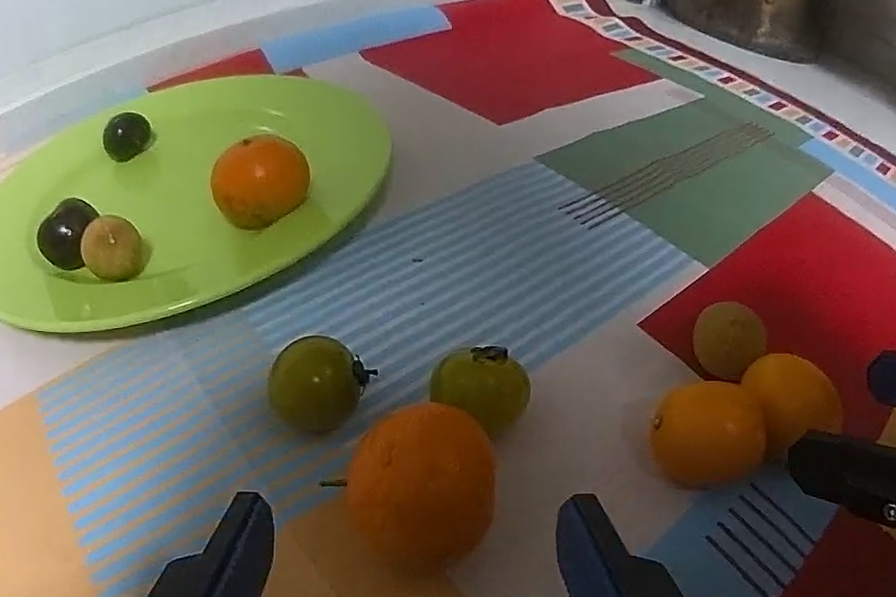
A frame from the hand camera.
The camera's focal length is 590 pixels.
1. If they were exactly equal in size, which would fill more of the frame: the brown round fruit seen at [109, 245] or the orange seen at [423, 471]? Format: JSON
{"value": "the orange"}
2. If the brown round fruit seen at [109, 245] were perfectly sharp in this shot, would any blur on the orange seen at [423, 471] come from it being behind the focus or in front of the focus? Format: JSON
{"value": "in front of the focus"}
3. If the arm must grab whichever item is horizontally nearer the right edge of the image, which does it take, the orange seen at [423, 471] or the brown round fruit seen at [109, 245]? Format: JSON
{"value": "the orange"}
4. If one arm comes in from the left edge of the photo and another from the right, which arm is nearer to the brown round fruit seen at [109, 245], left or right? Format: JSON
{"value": "left"}
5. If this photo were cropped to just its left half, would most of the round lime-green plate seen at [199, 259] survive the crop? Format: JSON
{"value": "yes"}
